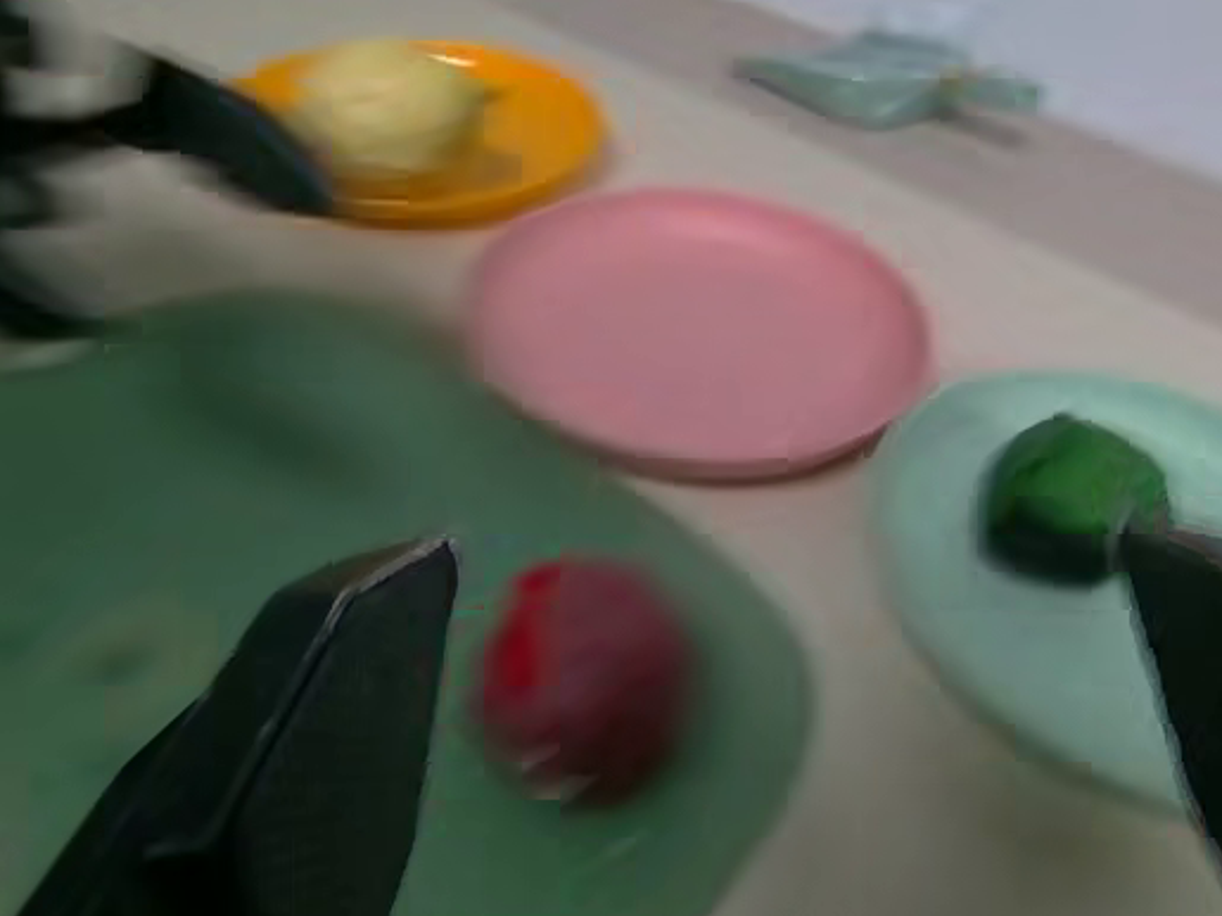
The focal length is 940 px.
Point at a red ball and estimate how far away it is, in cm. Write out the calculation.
Location: (587, 651)
Edge pixels: (569, 797), (600, 564)
Span in the image = √((600 - 569)² + (797 - 564)²) = 235 px
True span ≈ 5.7 cm
Depth = focal length · true span / span in the image = 940 · 5.7 / 235 = 22.8 cm
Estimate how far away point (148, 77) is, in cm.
24.4
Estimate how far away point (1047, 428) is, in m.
0.306
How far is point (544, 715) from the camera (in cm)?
21.3
